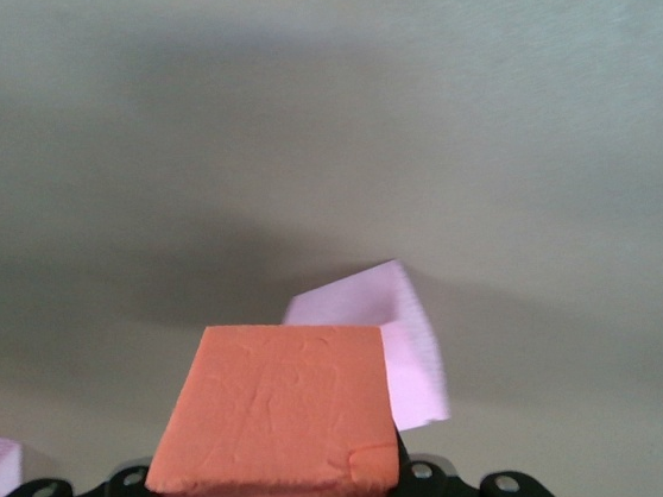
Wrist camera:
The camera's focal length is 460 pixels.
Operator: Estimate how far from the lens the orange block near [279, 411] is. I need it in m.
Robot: 0.118 meters
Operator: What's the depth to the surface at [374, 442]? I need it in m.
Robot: 0.110 meters
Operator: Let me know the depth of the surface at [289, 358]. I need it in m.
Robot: 0.138 meters
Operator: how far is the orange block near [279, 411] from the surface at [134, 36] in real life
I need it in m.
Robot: 0.188 meters
